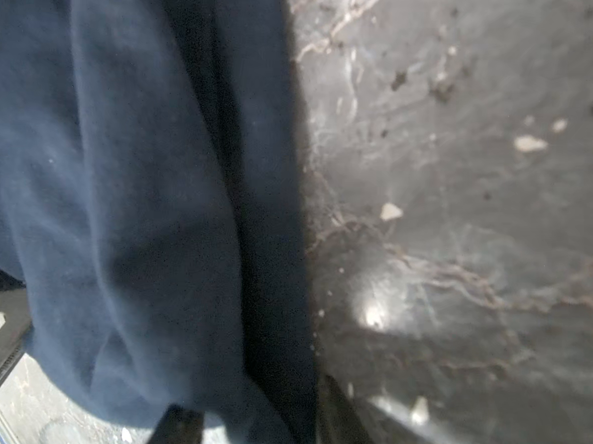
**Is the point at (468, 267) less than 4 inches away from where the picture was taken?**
Yes

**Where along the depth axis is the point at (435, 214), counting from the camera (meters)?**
Its depth is about 0.072 meters.

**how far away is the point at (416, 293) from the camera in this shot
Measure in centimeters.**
I'd estimate 7.8 centimeters.

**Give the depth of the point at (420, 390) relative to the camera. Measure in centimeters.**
Roughly 8.4 centimeters from the viewpoint.

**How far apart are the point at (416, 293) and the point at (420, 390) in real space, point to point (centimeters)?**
Estimated: 2.3 centimeters.

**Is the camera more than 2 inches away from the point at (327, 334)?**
Yes

